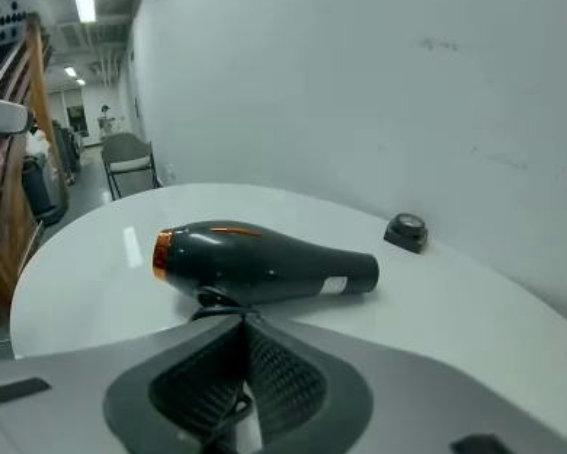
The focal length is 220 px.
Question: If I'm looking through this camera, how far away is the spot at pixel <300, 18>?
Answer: 39.2 cm

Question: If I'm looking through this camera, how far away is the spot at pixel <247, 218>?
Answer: 41.1 cm

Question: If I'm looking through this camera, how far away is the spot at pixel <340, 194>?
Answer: 49.9 cm

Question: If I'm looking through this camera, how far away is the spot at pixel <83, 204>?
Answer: 189.0 cm

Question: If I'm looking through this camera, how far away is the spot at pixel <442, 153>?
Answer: 31.7 cm

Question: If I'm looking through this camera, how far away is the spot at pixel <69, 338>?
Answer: 15.2 cm

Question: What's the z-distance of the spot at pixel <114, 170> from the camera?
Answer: 160.1 cm

